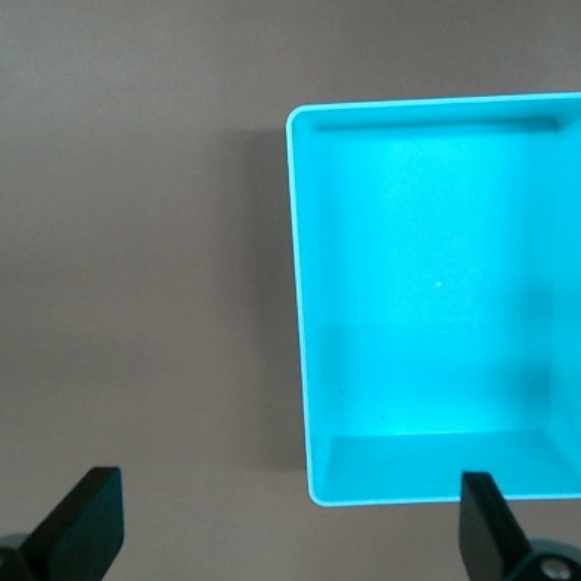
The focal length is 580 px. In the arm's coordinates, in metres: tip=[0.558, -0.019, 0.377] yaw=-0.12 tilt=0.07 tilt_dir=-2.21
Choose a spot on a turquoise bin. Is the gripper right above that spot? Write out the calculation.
Turquoise bin: at (455, 221)
Spot straight below the gripper: (332, 264)
Error right in the image ≈ 0.113 m
Error up in the image ≈ 0.040 m
Image right, in the arm's axes = (cos(yaw), sin(yaw)) = (cos(-0.12), sin(-0.12)) = (0.993, -0.120)
Image up, in the arm's axes = (-sin(yaw), cos(yaw)) = (0.120, 0.993)
Move = error right × image right + error up × image up = 0.113 × (0.993, -0.120) + 0.040 × (0.120, 0.993) = (0.117, 0.026) m
Target = tip + move = (0.558, -0.019) + (0.117, 0.026) = (0.675, 0.007) m
Length of the move = √(0.117² + 0.026²) = 0.120 m
Lined up (within 0.02 m)? 0.120 ≥ 0.02, so no
